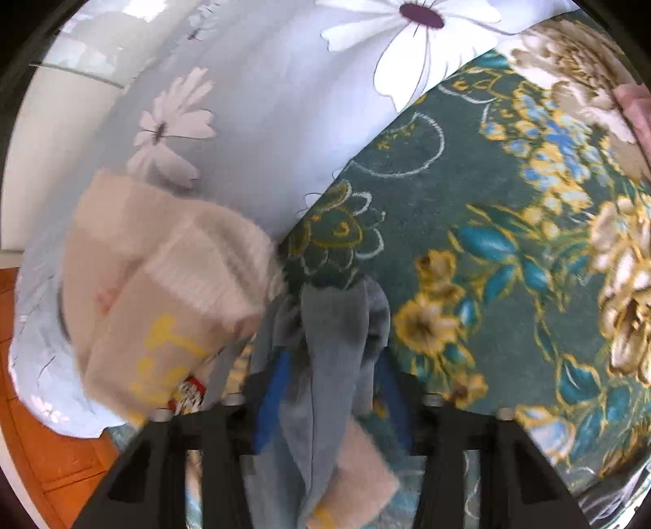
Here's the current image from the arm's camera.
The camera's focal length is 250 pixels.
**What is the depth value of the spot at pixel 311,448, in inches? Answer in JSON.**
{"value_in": 3.6}

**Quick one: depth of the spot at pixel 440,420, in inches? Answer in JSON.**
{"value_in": 2.4}

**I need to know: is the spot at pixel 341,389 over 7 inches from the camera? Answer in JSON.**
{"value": false}

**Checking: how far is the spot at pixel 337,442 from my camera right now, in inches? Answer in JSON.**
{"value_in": 3.7}

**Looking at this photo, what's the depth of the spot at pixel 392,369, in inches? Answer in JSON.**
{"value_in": 3.5}

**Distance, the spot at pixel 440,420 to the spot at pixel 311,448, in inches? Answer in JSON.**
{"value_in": 2.4}

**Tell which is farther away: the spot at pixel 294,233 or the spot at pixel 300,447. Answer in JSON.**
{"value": "spot at pixel 294,233"}

